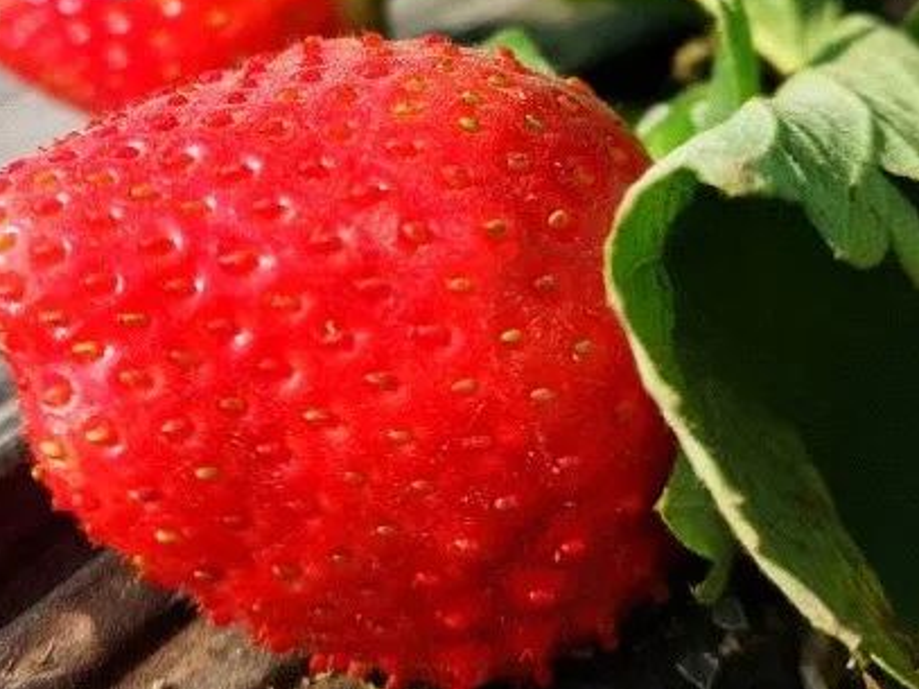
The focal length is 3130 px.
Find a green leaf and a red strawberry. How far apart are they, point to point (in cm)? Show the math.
Green leaf: pixel (884, 355), depth ≈ 16.1 cm
Red strawberry: pixel (344, 355), depth ≈ 15.1 cm
Difference in the image plane ≈ 2.7 cm
Depth difference = 16.1 − 15.1 = 1.0 cm
Straight-line distance = √(difference in the image plane² + depth difference²) = √(2.7² + 1.0²) = 2.9 cm
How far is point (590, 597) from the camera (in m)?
0.160
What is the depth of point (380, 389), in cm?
15.1
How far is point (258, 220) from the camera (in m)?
0.153
